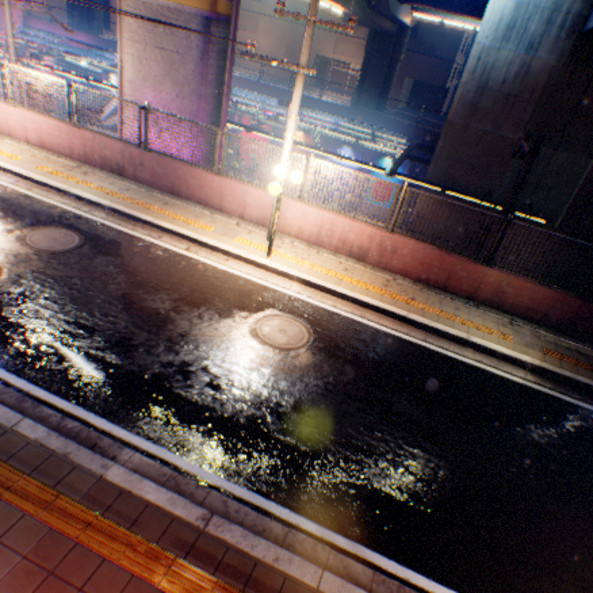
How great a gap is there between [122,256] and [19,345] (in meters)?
3.53

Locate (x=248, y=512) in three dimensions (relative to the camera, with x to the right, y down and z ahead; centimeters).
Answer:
(-59, 267, 521)

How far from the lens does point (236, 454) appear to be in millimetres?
5927

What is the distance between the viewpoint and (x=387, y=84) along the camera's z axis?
129ft

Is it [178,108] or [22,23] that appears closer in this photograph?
[178,108]

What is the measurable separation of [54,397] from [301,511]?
381cm

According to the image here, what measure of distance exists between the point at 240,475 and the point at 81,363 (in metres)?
3.18

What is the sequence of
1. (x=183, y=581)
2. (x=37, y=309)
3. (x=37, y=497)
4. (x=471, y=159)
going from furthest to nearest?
(x=471, y=159) → (x=37, y=309) → (x=37, y=497) → (x=183, y=581)

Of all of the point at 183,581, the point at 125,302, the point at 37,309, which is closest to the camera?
the point at 183,581

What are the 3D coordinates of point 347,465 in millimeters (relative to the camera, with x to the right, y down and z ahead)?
(738, 2455, 6155)

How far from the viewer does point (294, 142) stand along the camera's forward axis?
2092 centimetres

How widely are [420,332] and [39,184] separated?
10938mm

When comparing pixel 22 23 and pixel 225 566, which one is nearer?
pixel 225 566

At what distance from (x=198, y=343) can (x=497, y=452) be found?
5437mm

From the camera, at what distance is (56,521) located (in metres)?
4.47

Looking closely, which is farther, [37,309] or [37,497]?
[37,309]

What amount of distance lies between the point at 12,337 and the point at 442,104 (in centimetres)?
5841

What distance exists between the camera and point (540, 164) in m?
19.0

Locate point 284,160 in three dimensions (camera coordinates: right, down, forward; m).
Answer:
(-0.27, -3.28, 10.72)

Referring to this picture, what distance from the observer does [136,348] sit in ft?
24.2

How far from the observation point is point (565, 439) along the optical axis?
300 inches

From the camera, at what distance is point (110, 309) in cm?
816

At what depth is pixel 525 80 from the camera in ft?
59.4
